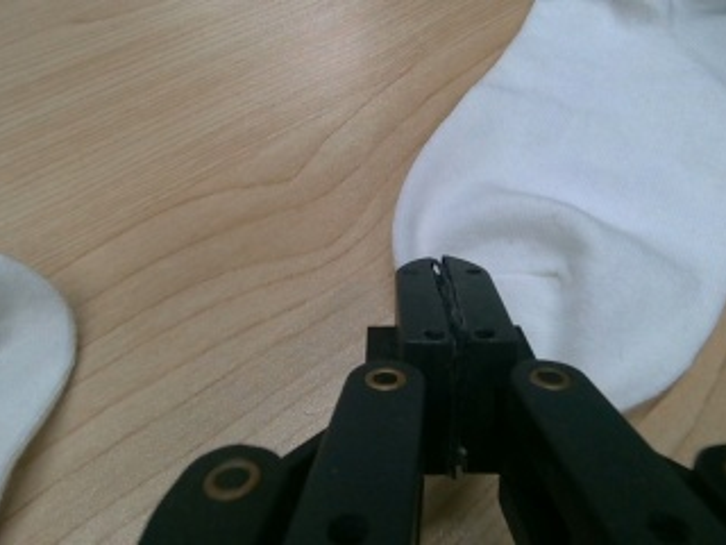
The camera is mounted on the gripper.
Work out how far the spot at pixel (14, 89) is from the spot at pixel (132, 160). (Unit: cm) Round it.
distance from the spot at pixel (14, 89) to the spot at pixel (132, 160) is roughly 5 centimeters
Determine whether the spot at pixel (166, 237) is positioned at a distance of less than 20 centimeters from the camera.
Yes.
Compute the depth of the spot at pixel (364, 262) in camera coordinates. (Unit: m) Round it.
From the viewpoint of this photo, the spot at pixel (364, 262) is 0.12 meters away.
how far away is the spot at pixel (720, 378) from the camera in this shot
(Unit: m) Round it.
In this image, the depth of the spot at pixel (720, 378) is roughly 0.10 meters.
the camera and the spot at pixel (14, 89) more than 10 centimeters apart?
Yes.
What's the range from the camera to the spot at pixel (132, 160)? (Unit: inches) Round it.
In camera coordinates, the spot at pixel (132, 160) has a depth of 6 inches.
